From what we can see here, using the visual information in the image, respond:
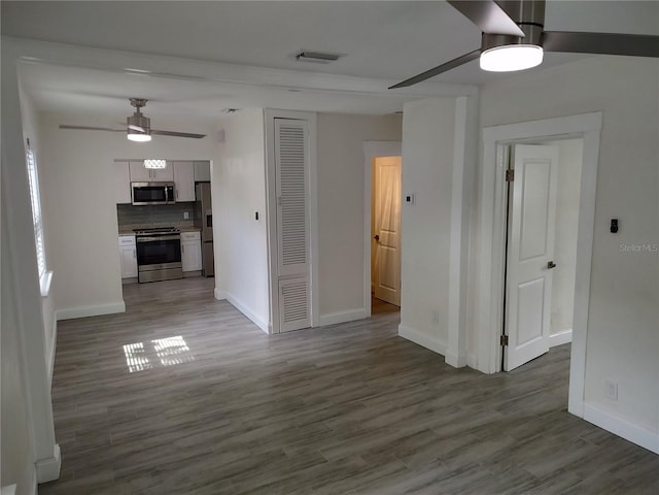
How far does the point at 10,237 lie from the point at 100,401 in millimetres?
1785

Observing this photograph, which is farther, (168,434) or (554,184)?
(554,184)

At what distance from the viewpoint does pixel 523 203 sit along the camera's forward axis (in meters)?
3.96

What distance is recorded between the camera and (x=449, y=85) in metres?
3.73

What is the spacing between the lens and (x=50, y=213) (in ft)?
18.2

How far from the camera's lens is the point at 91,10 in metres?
2.10

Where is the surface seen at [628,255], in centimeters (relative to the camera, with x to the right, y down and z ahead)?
(189, 5, 291)

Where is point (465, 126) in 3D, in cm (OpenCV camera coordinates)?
(116, -103, 390)

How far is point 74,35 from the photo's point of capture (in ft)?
7.98

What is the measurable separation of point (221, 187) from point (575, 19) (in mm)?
5077

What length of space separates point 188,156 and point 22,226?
13.0 feet

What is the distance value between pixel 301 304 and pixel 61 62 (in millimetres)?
3452

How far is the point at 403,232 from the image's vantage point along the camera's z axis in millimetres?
4883

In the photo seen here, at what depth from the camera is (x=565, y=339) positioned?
15.6ft

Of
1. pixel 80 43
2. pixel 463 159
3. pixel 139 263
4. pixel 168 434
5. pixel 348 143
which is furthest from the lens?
pixel 139 263

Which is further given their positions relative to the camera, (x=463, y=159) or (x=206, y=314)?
(x=206, y=314)

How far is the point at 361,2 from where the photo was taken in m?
2.03

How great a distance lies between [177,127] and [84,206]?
1.53 meters

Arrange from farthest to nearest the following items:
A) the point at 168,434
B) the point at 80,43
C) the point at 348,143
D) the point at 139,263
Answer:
the point at 139,263, the point at 348,143, the point at 168,434, the point at 80,43

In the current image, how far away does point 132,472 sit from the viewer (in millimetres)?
2775

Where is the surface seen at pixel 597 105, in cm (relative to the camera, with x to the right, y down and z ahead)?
(176, -93, 302)

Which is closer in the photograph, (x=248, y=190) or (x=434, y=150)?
(x=434, y=150)

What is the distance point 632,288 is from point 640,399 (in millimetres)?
719
